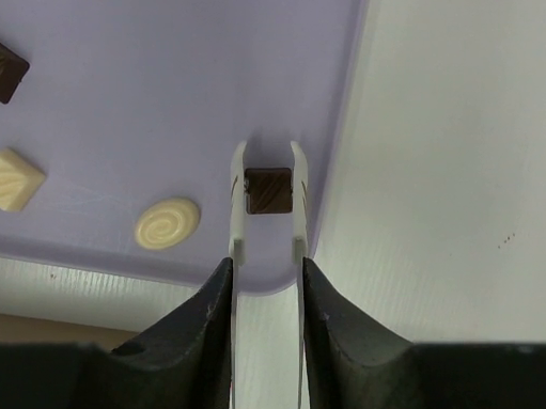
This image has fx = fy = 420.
**Question:** How much distance separates the camera from the round cream swirl at x=167, y=222? I need it in mm. Use a full sentence.
**Answer:** The estimated depth of the round cream swirl at x=167, y=222 from the camera is 234 millimeters.

**Question:** If I'm looking through this camera, how far away is the dark square chocolate at x=268, y=190? I need it in mm. Use a full sentence.
**Answer:** The distance from the camera to the dark square chocolate at x=268, y=190 comes out to 231 millimeters.

**Question:** depth of the cream square at x=6, y=179
I need it in mm. Use a full sentence.
**Answer:** The camera is separated from the cream square at x=6, y=179 by 223 millimeters.

**Question:** Estimate the true distance between the spot at x=464, y=8 and the cream square at x=6, y=179. I need it in mm. Use a full sentence.
**Answer:** The spot at x=464, y=8 and the cream square at x=6, y=179 sit about 277 millimeters from each other.

**Question:** Next, the distance between the dark square chocolate at x=268, y=190 and the round cream swirl at x=167, y=222. I need it in mm. Use a full sentence.
**Answer:** The Euclidean distance from the dark square chocolate at x=268, y=190 to the round cream swirl at x=167, y=222 measures 60 millimeters.

**Question:** Estimate the real-world distance between the spot at x=153, y=141 and the spot at x=343, y=316. I need it in mm. Use a full sentence.
**Answer:** The spot at x=343, y=316 lies at a distance from the spot at x=153, y=141 of about 180 millimeters.

**Question:** For this image, is the spot at x=464, y=8 less than 400 millimeters away from the camera? Yes or no?
**Answer:** yes

**Question:** Estimate the camera's range to the spot at x=343, y=316. I need it in mm. Use a full sentence.
**Answer:** Relative to the camera, the spot at x=343, y=316 sits at a depth of 94 millimeters.

